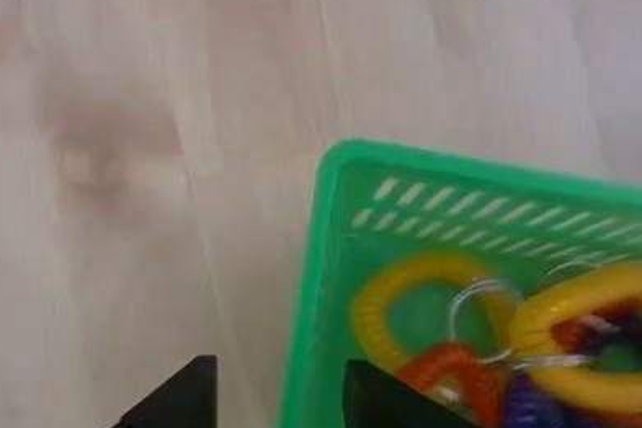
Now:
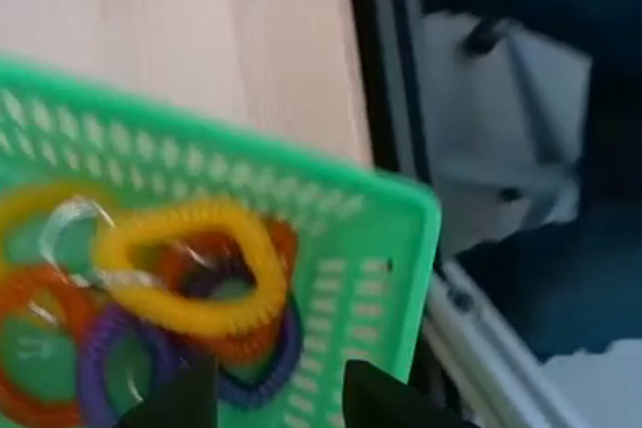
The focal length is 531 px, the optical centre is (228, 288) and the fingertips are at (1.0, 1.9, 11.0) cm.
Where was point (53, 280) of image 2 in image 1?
[457, 360]
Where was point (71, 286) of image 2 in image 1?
[475, 365]
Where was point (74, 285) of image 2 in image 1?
[477, 363]
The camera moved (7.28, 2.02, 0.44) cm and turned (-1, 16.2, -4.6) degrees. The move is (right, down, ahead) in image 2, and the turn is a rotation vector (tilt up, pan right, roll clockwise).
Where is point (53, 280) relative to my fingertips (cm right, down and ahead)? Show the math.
Match in image 1: (457, 360)
Lens distortion: small
Without the rotation = (457, 360) rotated by (1, -16.2, 4.6) degrees = (289, 357)
Disparity in x = 289 − 53 = 236 px
Pixels from centre = 289 − 228 = 61 px
Depth = (focal length × move right − pixels from centre × move ahead) / disparity = (531 × 7.28 − 61 × 0.44) / 236 = (3865.68 − 26.84) / 236 = 3838.84 / 236 = 16.3 cm
Right of the camera = (x − centre x) × depth / focal length = (53 − 228) × 16.3 / 531 = -5.4 cm
Down from the camera = (y − centre y) × depth / focal length = (280 − 288) × 16.3 / 531 = -0.2 cm
From the fingertips = (right, down, depth) − fingertips = (-5.4, -0.2, 16.3) − (1.0, 1.9, 11.0) = (-6.4, -2.1, 5.3) cm
Between the fingers? no
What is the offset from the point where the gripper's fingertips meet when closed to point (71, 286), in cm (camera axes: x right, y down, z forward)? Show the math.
Match in image 1: (475, 365)
Lens distortion: small
Without the rotation = (475, 365) rotated by (1, -16.2, 4.6) degrees = (304, 362)
Disparity in x = 304 − 71 = 233 px
Pixels from centre = 304 − 228 = 76 px
Depth = (focal length × move right − pixels from centre × move ahead) / disparity = (531 × 7.28 − 76 × 0.44) / 233 = (3865.68 − 33.44) / 233 = 3832.24 / 233 = 16.4 cm
Right of the camera = (x − centre x) × depth / focal length = (71 − 228) × 16.4 / 531 = -4.8 cm
Down from the camera = (y − centre y) × depth / focal length = (286 − 288) × 16.4 / 531 = -0.1 cm
From the fingertips = (right, down, depth) − fingertips = (-4.8, -0.1, 16.4) − (1.0, 1.9, 11.0) = (-5.8, -2.0, 5.4) cm
Between the fingers? no
